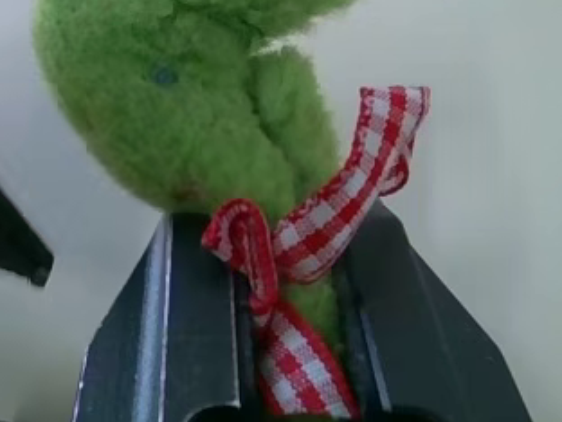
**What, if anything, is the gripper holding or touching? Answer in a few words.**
A fuzzy green plush toy

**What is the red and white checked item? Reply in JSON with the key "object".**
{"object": "ribbon"}

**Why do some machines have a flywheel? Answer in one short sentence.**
A flywheel stores rotational energy and helps keep the machine's speed steady.

**Quick sanity check: the surface at (231, 397) more than 4 inches out from the camera? (Y/N)**
N.

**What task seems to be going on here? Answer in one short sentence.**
A gripper seems to be picking up or moving a soft toy.

